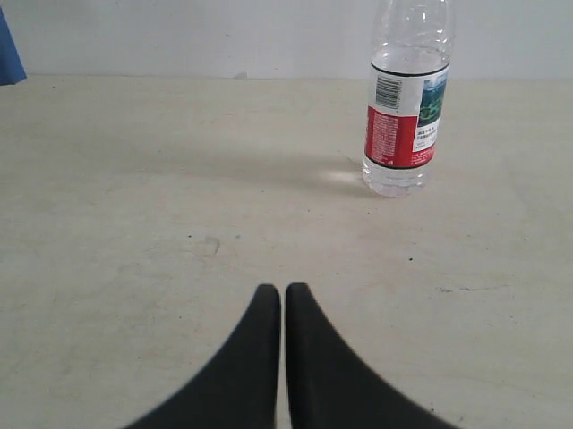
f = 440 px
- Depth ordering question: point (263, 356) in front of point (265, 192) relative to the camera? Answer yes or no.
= yes
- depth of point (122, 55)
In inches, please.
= 27.8
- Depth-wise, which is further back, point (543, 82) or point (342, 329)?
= point (543, 82)
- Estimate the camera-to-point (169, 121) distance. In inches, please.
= 23.3
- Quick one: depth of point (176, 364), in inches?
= 11.8
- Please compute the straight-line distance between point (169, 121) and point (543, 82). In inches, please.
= 20.2
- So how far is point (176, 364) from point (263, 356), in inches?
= 9.6
